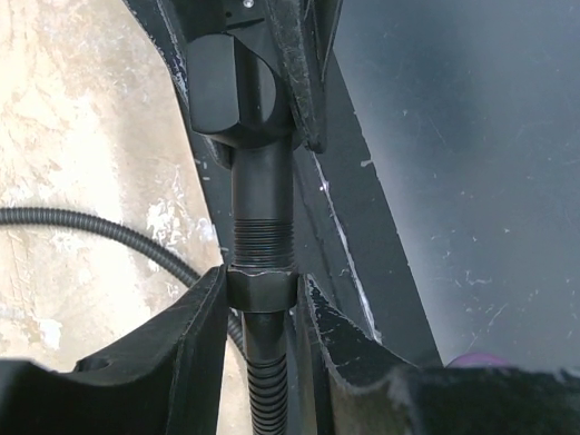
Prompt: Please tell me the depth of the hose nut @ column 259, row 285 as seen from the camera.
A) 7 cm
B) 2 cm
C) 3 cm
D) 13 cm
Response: D) 13 cm

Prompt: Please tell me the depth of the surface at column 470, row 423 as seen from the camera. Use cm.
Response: 3 cm.

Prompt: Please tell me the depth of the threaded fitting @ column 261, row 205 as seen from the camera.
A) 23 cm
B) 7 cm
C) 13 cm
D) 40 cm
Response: C) 13 cm

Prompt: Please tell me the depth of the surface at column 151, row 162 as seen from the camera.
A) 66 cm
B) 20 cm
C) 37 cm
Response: C) 37 cm

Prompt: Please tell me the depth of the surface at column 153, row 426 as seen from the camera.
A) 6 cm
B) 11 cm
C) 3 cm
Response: A) 6 cm

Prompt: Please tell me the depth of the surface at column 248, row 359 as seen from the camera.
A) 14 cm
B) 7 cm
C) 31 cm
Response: A) 14 cm

